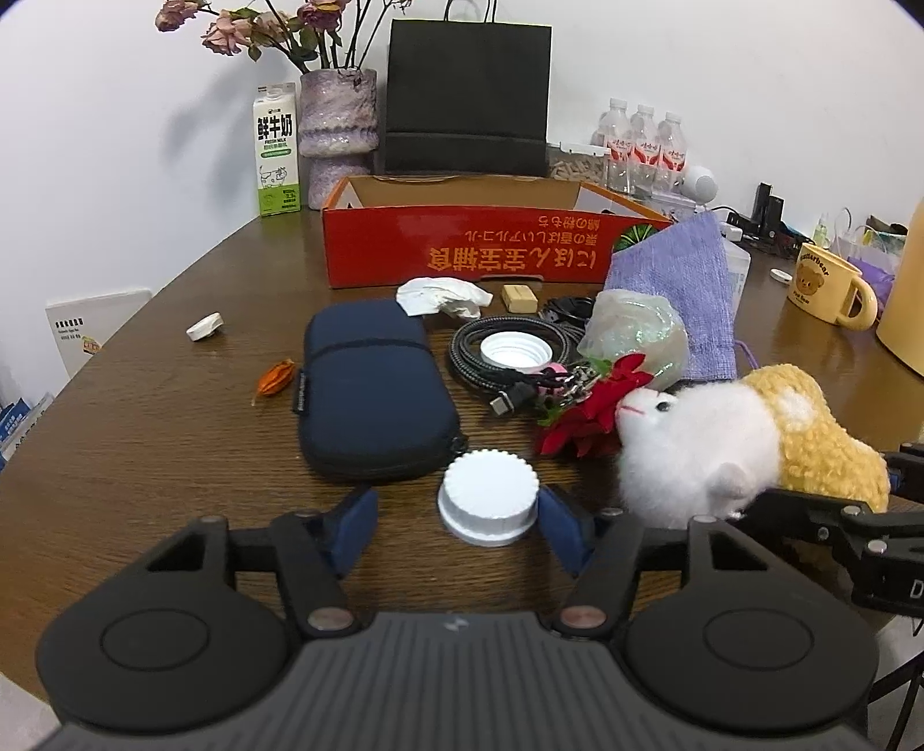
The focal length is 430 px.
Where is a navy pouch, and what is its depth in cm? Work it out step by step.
Pixel: (373, 405)
Endpoints: (298, 414), (439, 371)
Size in pixels = sqrt((439 - 298)^2 + (414 - 371)^2) = 147 px
Actual size ≈ 7.0 cm
Distance = focal length * actual size / size in pixels = 430 * 7.0 / 147 = 20.5 cm
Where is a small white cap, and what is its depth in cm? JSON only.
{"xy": [207, 327], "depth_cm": 27.8}
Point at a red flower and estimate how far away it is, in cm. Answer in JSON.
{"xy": [588, 423], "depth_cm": 16.9}
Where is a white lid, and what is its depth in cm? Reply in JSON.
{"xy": [485, 501], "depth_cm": 15.8}
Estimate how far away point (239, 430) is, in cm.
20.8
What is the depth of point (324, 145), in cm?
56.9
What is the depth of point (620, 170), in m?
0.64
